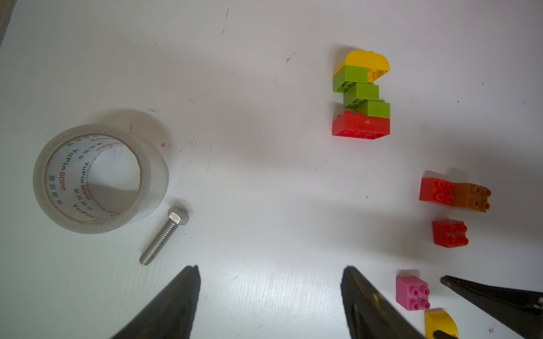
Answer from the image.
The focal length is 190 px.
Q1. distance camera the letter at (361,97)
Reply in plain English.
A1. In camera coordinates, the letter at (361,97) has a depth of 24.0 centimetres.

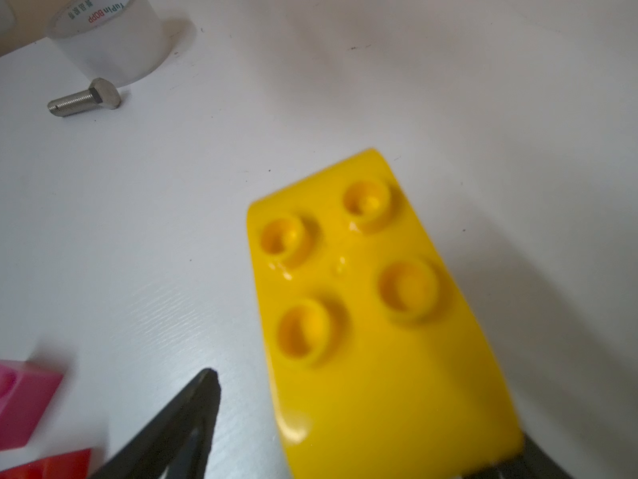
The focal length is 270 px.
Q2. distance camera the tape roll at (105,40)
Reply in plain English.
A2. In camera coordinates, the tape roll at (105,40) has a depth of 24.9 centimetres.

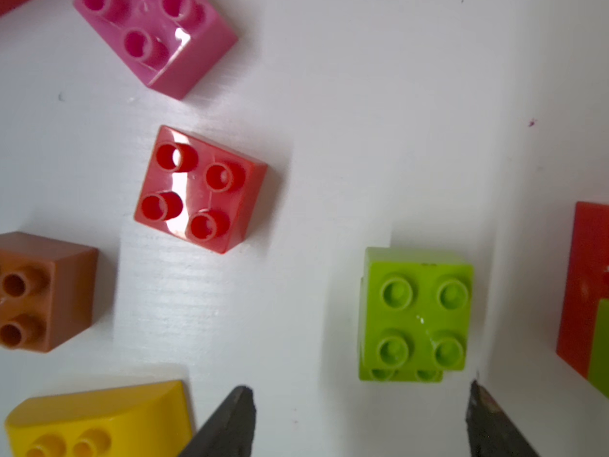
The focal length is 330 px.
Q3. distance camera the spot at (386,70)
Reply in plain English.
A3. In camera coordinates, the spot at (386,70) has a depth of 11.7 centimetres.

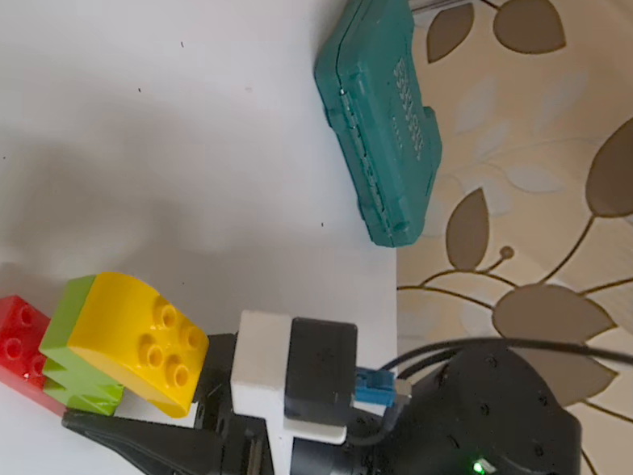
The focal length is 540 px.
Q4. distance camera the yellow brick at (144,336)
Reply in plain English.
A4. In camera coordinates, the yellow brick at (144,336) has a depth of 21.6 centimetres.

